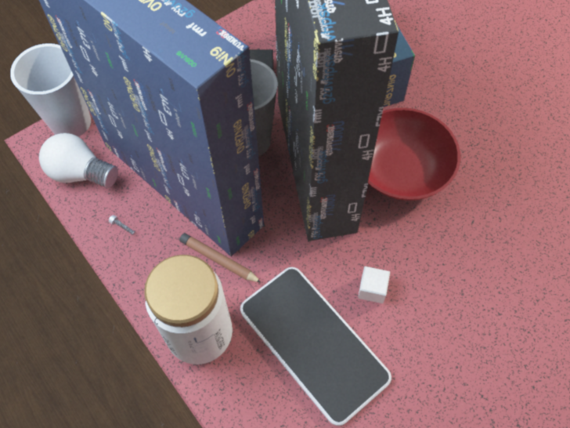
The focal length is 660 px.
Say the depth of the bulb at column 74, row 161. Use centimetres.
Answer: 69.1
Say the depth of the box at column 332, row 90. Use centimetres.
Answer: 47.2
Say the depth of the pen at column 218, row 257. Use centimetres.
Answer: 67.6
Say the depth of pixel column 103, row 121. Use centimetres.
Answer: 68.0
Say the depth of pixel column 253, row 233. Use centimetres.
Answer: 69.4
